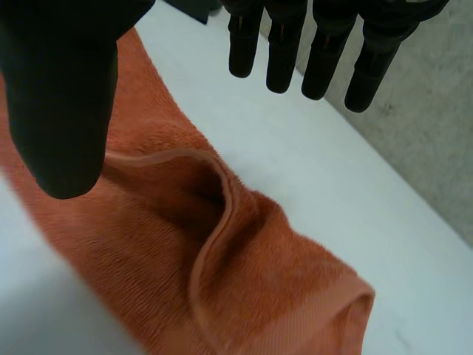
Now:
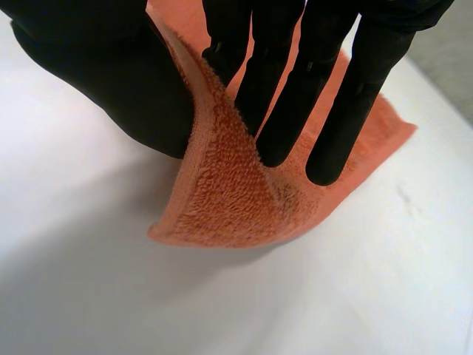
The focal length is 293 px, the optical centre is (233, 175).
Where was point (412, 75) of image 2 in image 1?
[386, 174]
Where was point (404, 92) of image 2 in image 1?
[383, 196]
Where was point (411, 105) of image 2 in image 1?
[391, 211]
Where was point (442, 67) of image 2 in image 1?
[412, 165]
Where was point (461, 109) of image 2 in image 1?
[434, 205]
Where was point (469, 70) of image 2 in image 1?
[437, 170]
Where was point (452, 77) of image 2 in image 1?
[423, 174]
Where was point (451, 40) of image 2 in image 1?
[417, 141]
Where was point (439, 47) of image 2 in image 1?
[407, 147]
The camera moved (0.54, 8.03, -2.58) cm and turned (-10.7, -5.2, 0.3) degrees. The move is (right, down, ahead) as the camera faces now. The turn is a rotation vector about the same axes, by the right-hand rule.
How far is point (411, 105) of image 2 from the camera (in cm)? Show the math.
Same point in image 1: (391, 211)
Lens distortion: small
Corrected for the turn = (391, 211) rotated by (10.7, 5.2, -0.3) degrees = (426, 156)
Shift in y = 156 - 105 = 51 px
Pixels from centre = 156 - 175 = -19 px
Depth = (focal length * move down - pixels from centre * move ahead) / shift = (293 * 8.03 - (-19) * (-2.58)) / 51 = (2352.79 - 49.02) / 51 = 2303.77 / 51 = 45.2 cm
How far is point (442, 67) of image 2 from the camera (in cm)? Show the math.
Same point in image 1: (412, 165)
Lens distortion: small
Corrected for the turn = (412, 165) rotated by (10.7, 5.2, -0.3) degrees = (456, 106)
Shift in y = 106 - 67 = 39 px
Pixels from centre = 106 - 175 = -69 px
Depth = (focal length * move down - pixels from centre * move ahead) / shift = (293 * 8.03 - (-69) * (-2.58)) / 39 = (2352.79 - 178.02) / 39 = 2174.77 / 39 = 55.8 cm
